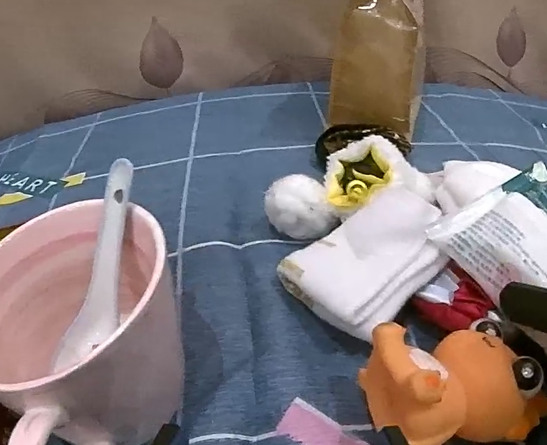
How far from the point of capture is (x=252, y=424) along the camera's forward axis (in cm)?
15.8

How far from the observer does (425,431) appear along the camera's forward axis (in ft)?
0.39

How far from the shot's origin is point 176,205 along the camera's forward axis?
29.1cm

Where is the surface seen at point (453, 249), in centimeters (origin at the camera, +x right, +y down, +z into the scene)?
(8.4, 0.9, 17.7)

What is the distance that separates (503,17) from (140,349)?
56.6 centimetres

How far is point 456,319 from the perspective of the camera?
0.17m

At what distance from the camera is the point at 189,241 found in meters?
0.26

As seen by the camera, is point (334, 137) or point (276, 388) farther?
point (334, 137)

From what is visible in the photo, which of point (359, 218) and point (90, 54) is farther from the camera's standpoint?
point (90, 54)

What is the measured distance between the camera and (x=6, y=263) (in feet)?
0.51

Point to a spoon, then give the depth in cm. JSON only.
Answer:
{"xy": [102, 257], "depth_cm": 16.4}

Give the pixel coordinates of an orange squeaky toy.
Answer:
[452,389]

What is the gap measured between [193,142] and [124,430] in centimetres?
28.0

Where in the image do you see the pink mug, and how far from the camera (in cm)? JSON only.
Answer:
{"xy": [62, 320], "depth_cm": 17.5}

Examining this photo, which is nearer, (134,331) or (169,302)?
(134,331)

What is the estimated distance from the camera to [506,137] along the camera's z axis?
0.37m

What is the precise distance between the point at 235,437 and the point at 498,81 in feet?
1.86

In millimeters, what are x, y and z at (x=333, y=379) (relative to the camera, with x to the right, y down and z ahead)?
(28, 71, 174)

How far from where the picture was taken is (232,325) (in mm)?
203

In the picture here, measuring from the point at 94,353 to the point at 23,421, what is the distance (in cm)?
3.5
